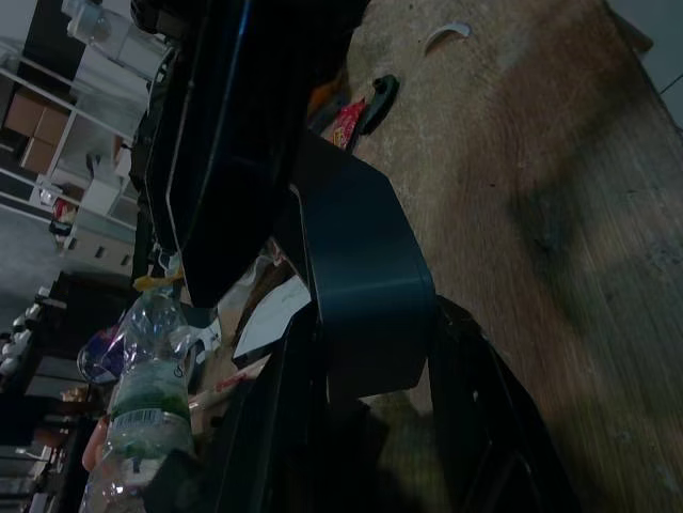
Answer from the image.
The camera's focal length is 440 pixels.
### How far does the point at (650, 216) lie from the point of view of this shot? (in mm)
141 millimetres

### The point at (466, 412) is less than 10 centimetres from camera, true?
yes

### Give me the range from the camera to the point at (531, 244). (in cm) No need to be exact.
17 centimetres

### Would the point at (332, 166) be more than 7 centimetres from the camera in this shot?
yes

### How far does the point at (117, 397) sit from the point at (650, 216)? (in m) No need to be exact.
0.33 metres

